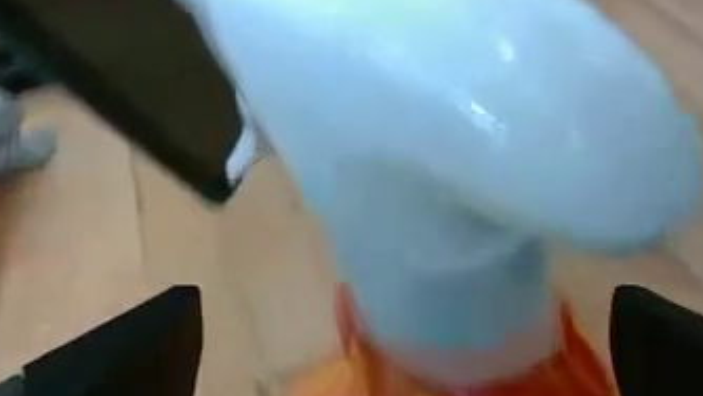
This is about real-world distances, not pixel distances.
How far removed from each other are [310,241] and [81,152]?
23.4cm

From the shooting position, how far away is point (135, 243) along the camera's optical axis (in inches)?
18.17

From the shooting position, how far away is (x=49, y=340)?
16.20 inches

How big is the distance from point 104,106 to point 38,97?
45.9 cm

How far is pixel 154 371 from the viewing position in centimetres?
8.5

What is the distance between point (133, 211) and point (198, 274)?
0.295 feet

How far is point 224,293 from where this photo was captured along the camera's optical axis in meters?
0.416

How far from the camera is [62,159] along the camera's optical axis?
550 mm

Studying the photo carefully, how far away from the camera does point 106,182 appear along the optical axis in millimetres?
516

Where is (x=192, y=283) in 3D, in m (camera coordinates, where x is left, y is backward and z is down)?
(0.100, -0.427, 0.054)

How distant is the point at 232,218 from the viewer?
1.521ft

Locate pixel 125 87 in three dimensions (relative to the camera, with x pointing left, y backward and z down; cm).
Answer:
(7.5, -22.6, -3.7)

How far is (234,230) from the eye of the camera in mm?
455

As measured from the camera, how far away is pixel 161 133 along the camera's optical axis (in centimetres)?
24.5

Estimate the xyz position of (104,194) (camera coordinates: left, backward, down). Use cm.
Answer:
(18.5, -50.6, -0.2)

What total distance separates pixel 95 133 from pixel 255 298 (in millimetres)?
250
